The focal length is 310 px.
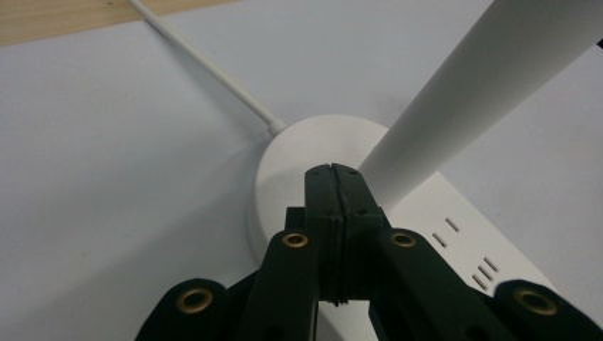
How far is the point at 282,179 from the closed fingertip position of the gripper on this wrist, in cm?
2.7

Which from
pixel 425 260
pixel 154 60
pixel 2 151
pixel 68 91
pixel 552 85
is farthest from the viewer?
pixel 552 85

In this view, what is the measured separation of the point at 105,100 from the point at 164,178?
0.188ft

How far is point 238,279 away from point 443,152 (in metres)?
0.100

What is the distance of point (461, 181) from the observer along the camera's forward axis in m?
0.210

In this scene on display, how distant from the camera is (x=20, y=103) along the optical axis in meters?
0.151

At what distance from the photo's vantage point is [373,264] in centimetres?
7.5

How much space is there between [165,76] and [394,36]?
0.660 feet

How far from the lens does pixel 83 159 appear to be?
146 mm

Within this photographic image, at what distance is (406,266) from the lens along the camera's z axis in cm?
6.2

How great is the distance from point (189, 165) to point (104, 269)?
59mm

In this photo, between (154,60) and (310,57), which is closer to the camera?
(154,60)

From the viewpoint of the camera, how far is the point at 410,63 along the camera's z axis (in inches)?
10.33

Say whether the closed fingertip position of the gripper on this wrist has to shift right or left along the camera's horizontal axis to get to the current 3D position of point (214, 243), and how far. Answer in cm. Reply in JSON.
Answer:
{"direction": "left", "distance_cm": 5.0}

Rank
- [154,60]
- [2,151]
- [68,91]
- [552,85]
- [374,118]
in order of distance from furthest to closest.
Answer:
[552,85] → [374,118] → [154,60] → [68,91] → [2,151]

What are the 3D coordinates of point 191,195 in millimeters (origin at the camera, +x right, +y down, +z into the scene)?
(-54, 12, 151)

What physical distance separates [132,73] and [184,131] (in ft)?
0.163

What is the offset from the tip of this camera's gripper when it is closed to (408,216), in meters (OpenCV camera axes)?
(0.040, 0.014, 0.028)

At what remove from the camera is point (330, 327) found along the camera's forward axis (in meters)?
0.112

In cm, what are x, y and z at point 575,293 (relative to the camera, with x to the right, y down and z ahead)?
(16.8, 7.6, 18.9)

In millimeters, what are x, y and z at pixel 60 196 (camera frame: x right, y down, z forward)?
(-106, 11, 135)

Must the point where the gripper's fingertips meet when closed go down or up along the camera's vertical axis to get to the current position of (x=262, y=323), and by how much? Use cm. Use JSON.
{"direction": "down", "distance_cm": 1.7}

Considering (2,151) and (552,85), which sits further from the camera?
(552,85)

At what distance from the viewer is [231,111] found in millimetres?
183

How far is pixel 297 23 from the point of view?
0.808 feet

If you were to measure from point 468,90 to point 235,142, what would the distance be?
125 mm

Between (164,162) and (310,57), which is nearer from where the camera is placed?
(164,162)
